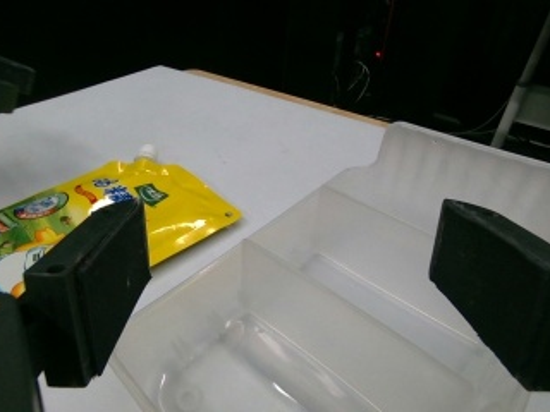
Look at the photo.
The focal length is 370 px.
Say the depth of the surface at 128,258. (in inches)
3.3
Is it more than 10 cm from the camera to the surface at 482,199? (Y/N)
Y
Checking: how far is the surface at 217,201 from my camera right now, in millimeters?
326
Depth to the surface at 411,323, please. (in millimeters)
243
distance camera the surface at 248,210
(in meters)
0.334
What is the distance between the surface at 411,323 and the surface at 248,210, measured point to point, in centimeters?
16.1
